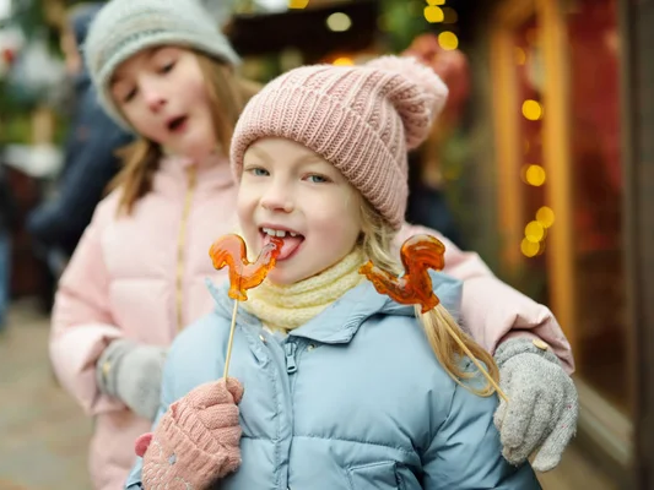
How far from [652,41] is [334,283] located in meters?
2.10

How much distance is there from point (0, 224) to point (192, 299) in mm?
7343

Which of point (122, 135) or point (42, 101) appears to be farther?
point (42, 101)

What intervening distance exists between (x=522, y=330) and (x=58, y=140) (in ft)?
28.4

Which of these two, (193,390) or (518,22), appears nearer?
(193,390)

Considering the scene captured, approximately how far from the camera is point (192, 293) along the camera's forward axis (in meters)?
1.78

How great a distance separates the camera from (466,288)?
1.53m

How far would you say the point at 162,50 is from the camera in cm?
177

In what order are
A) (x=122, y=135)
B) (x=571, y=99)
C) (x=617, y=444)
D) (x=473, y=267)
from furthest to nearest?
(x=571, y=99), (x=617, y=444), (x=122, y=135), (x=473, y=267)

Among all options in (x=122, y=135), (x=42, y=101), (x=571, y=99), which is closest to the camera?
(x=122, y=135)

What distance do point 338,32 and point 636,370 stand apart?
122 inches

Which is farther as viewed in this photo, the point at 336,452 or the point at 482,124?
the point at 482,124

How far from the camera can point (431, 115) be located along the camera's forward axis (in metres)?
1.55

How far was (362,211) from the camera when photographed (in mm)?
1382

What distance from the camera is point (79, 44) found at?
2.59 m

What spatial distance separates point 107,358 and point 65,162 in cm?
100

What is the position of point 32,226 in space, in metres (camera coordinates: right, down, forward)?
(-0.98, -0.06, 2.50)

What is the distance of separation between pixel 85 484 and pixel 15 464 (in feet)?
2.05

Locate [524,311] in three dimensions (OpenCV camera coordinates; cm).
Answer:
(35, 12, 135)

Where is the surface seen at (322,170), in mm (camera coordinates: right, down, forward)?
(-9, -129, 1313)

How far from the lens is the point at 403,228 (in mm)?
1612

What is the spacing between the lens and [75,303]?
1.90 meters

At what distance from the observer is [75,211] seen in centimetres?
232
